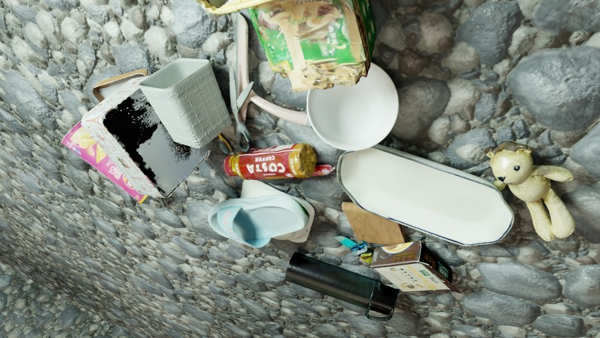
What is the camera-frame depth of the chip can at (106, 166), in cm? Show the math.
Edge pixels: (71, 128), (139, 203)
Actual span across the line of sight ≈ 22.5 cm
Span in pixels = √((139 − 71)² + (203 − 128)²) = 101 px
Focal length ≈ 430 px
Depth = focal length × actual span / span in pixels = 430 × 22.5 / 101 = 95.8 cm
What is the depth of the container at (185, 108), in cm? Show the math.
Edge pixels: (168, 64), (214, 138)
Actual span across the line of sight ≈ 13.8 cm
Span in pixels = √((214 − 168)² + (138 − 64)²) = 87 px
Depth = focal length × actual span / span in pixels = 430 × 13.8 / 87 = 68.2 cm
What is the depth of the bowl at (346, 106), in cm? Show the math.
Edge pixels: (311, 127), (396, 89)
Actual span across the line of sight ≈ 12.5 cm
Span in pixels = √((396 − 311)² + (127 − 89)²) = 93 px
Depth = focal length × actual span / span in pixels = 430 × 12.5 / 93 = 57.8 cm
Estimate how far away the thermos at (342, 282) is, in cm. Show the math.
Edge pixels: (289, 261), (394, 310)
Actual span across the line of sight ≈ 25.2 cm
Span in pixels = √((394 − 289)² + (310 − 261)²) = 116 px
Depth = focal length × actual span / span in pixels = 430 × 25.2 / 116 = 93.4 cm
